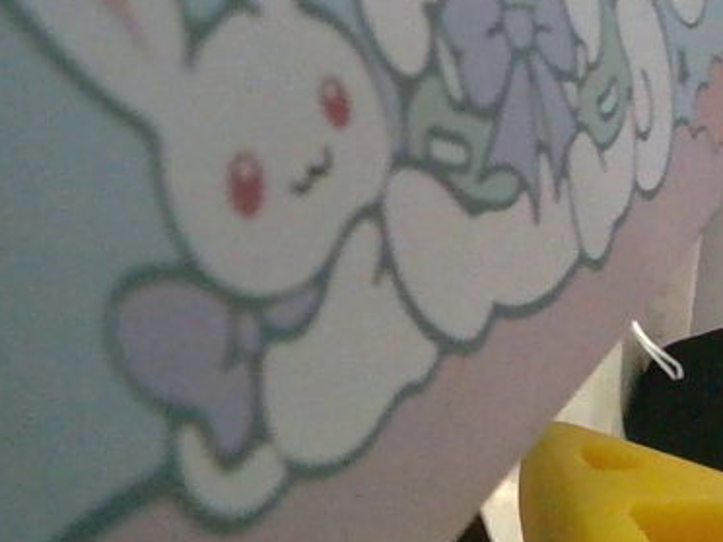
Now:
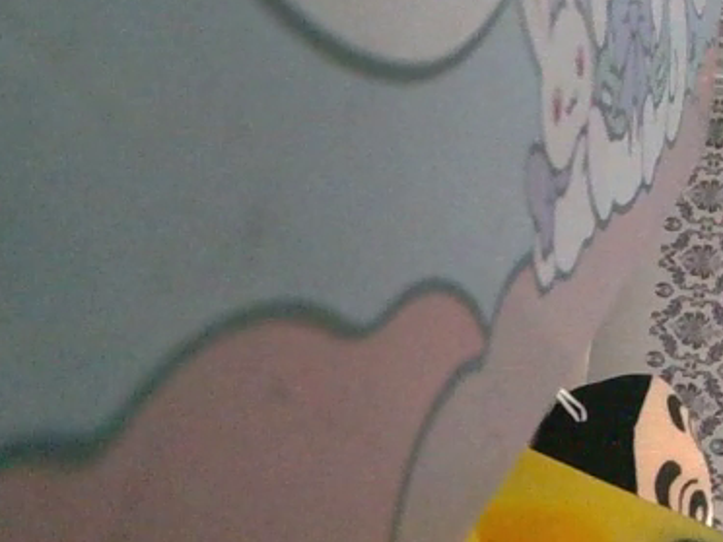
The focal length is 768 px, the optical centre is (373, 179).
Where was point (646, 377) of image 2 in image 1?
out of view
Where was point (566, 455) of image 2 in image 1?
[662, 414]
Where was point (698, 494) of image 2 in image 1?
out of view
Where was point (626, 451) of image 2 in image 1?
out of view
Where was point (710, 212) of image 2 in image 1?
out of view
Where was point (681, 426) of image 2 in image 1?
out of view
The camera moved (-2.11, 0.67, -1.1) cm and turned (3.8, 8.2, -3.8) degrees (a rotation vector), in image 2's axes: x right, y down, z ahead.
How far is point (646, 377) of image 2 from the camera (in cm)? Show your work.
Same point in image 1: out of view, so can't triangulate
Estimated depth ≈ 43.7 cm
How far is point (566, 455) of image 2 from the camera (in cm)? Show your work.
Same point in image 1: (662, 414)
Lens distortion: small
Corrected for the turn = (662, 414) rotated by (-3.8, -8.2, 3.8) degrees = (530, 475)
Parallax in x = 530 - 566 = -36 px
Pixels from centre = 530 - 373 = 157 px
Depth = (focal length * move right - pixels from centre * move ahead) / parallax = (768 * (-2.11) - 157 * (-1.1)) / (-36) = (-1620.48 - (-172.7)) / (-36) = -1447.78 / (-36) = 40.2 cm
